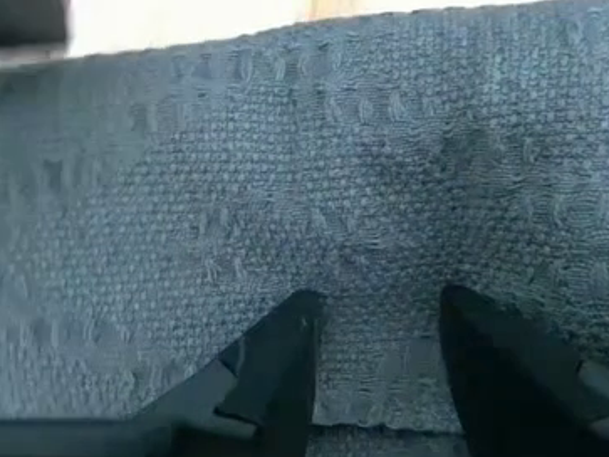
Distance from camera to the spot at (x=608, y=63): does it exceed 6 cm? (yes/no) yes
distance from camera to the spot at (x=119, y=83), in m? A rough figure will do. Roughly 0.13 m.
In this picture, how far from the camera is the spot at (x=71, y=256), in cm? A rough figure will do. That's 12 cm.
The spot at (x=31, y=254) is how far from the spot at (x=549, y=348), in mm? Estimated: 109 mm.
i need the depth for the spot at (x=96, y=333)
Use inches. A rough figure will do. I'd estimate 5 in.
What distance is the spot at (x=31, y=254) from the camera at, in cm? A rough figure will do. 13 cm.
